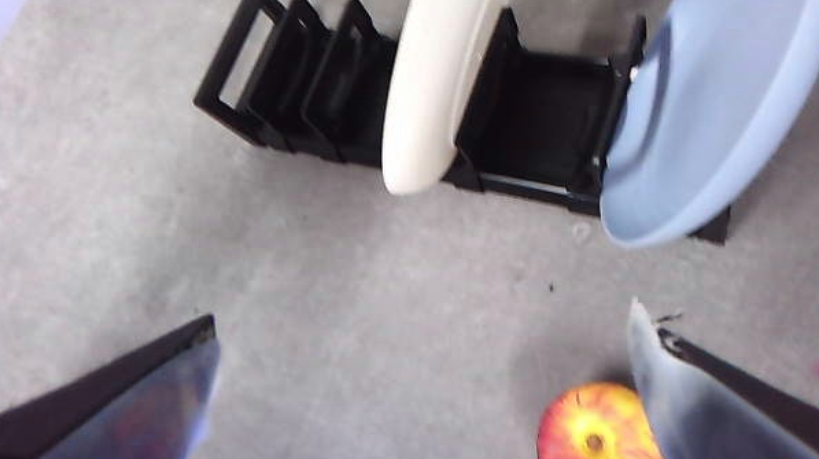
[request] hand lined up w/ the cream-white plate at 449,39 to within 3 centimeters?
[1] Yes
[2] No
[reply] [2]
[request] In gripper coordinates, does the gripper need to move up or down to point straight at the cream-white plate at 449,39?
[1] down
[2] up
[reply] [2]
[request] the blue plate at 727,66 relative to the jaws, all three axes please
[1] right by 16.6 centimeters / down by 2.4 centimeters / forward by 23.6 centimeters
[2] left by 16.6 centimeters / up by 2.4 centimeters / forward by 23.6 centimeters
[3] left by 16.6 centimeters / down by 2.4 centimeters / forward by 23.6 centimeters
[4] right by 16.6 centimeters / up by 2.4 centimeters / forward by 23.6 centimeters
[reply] [4]
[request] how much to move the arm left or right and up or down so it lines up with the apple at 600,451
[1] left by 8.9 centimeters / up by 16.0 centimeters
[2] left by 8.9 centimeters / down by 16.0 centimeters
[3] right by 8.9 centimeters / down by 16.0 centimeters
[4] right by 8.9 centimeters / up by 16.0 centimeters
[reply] [3]
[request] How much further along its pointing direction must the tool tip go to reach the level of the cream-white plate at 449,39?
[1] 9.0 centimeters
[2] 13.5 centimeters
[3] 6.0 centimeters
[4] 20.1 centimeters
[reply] [4]
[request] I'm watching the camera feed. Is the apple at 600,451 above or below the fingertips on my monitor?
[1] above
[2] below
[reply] [2]
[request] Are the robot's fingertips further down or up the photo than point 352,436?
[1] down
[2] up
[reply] [2]
